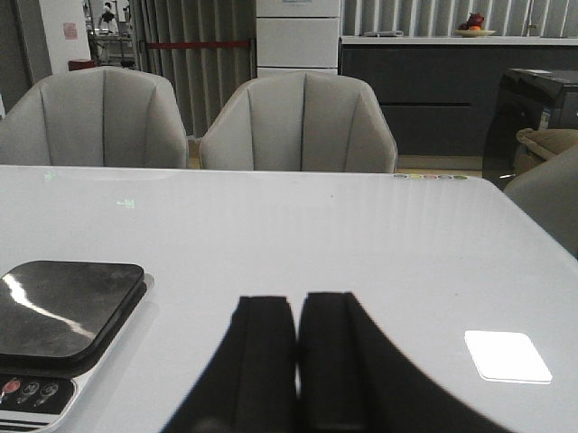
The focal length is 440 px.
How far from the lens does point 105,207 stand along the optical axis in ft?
2.349

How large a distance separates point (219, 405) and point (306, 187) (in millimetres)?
747

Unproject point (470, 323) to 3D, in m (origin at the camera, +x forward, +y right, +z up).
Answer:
(0.443, 0.183, -0.116)

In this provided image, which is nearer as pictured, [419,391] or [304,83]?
[419,391]

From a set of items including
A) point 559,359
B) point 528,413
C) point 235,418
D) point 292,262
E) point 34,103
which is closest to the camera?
point 235,418

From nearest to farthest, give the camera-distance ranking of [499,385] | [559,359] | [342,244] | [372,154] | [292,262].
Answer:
[499,385]
[559,359]
[292,262]
[342,244]
[372,154]

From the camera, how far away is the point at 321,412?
7.5 centimetres

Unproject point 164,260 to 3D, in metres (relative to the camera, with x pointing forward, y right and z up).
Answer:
(0.555, -0.151, -0.068)

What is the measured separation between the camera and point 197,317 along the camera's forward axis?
0.446m

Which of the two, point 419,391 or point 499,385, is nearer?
point 419,391

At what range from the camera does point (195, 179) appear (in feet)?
2.782

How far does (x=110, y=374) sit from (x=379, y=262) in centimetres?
32.8

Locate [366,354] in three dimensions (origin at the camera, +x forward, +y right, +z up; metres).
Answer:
(0.084, 0.015, -0.028)

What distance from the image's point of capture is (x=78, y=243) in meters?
0.599

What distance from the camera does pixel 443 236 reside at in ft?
2.048

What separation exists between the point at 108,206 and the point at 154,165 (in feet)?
1.440

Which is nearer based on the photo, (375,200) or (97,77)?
(375,200)

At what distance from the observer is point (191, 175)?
871 mm

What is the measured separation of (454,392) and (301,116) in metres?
0.908

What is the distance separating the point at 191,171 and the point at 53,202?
25.6 centimetres

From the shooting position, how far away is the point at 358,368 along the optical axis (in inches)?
3.32

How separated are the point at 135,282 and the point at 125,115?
0.858 m

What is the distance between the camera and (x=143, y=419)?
33.1cm
